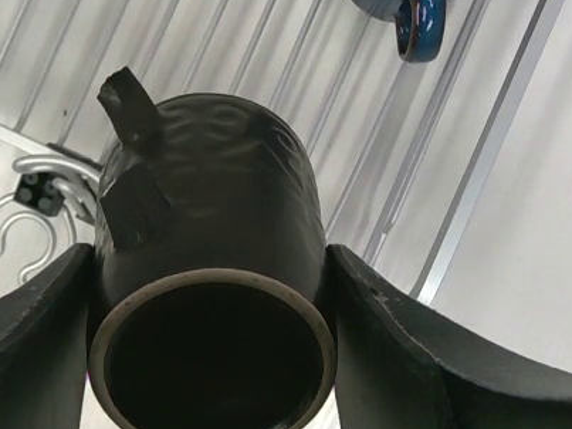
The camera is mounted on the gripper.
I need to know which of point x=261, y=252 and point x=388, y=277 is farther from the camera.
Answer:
point x=388, y=277
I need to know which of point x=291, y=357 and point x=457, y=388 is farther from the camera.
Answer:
point x=291, y=357
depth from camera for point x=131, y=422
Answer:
11.5 centimeters
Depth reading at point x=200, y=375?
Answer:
12.1 centimeters
